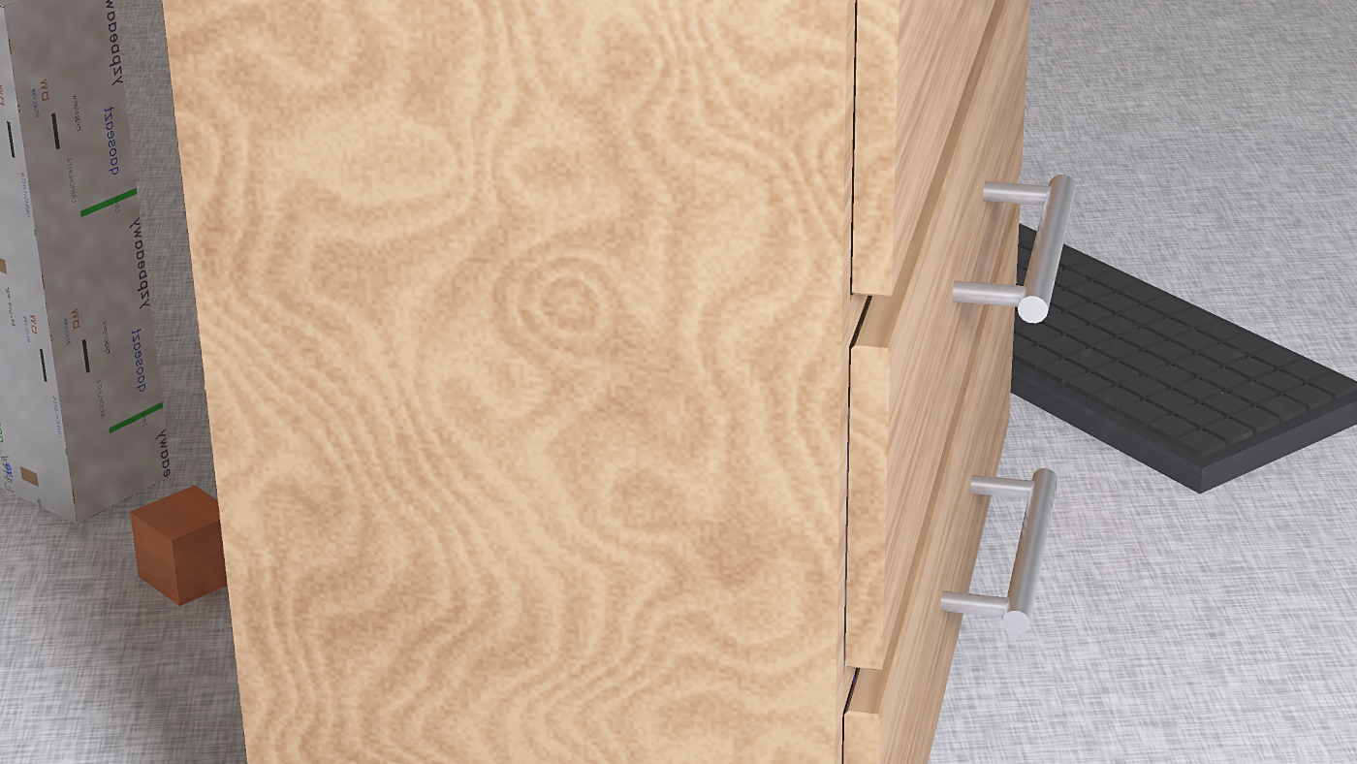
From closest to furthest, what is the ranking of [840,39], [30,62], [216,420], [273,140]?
1. [840,39]
2. [273,140]
3. [216,420]
4. [30,62]

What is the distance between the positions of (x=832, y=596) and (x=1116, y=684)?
1.072 feet

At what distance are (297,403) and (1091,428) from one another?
567 mm

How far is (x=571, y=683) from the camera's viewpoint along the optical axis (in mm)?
852

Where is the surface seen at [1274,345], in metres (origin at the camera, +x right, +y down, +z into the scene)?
(0.307, -0.019, 1.349)

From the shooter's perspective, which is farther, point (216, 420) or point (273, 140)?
point (216, 420)

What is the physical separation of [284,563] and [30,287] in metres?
0.379

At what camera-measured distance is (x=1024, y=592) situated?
1.021 metres

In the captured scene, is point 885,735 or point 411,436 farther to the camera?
point 885,735

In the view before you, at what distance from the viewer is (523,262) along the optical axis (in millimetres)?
784

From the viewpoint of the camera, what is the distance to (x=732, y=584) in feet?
2.691

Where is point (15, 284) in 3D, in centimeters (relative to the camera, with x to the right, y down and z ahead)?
(-30.2, -4.4, 118.9)

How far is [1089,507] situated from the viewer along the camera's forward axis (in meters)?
1.234

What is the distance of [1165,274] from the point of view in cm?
145.8

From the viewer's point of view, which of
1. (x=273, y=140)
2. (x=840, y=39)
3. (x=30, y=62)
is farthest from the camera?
(x=30, y=62)

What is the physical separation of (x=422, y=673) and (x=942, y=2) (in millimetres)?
278

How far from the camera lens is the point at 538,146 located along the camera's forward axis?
2.510ft

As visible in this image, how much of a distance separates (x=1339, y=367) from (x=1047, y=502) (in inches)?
13.26

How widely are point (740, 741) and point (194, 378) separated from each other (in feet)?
1.954

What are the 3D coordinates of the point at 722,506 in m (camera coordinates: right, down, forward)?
(0.014, 0.038, 0.808)

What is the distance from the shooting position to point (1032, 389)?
1319mm

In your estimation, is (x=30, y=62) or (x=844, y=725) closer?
(x=844, y=725)

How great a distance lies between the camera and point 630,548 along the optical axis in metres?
0.823
